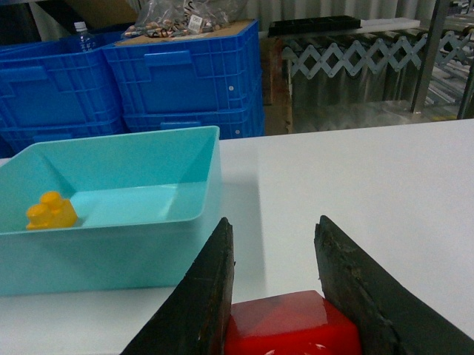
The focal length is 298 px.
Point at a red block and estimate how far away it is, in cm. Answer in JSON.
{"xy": [292, 326], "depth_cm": 6.9}
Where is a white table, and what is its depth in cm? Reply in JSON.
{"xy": [370, 178], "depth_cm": 49.5}
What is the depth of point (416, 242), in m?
0.367
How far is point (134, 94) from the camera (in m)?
0.701
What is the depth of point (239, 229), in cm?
41.4
